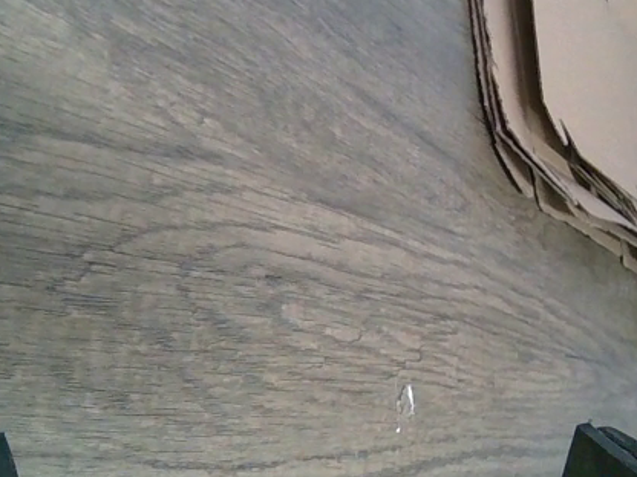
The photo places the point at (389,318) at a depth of 27.4 centimetres.
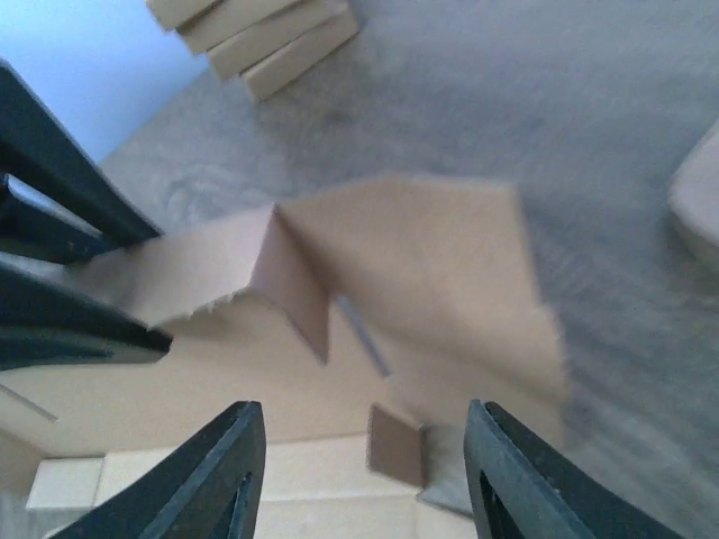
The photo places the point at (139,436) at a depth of 24.0 centimetres.
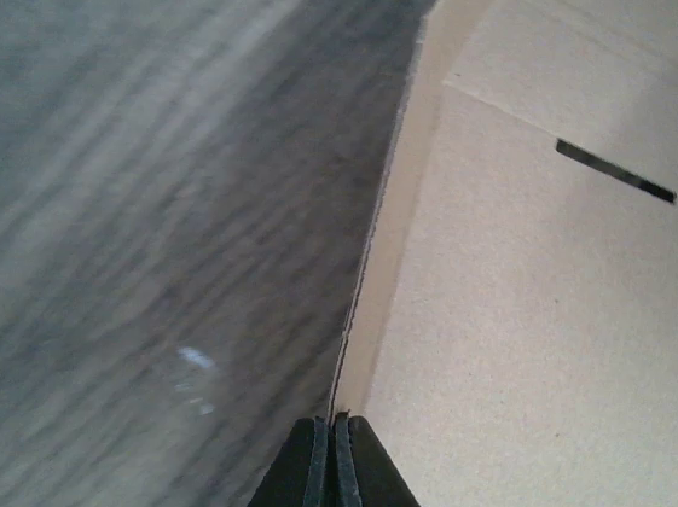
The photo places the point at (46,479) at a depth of 15.0 centimetres.
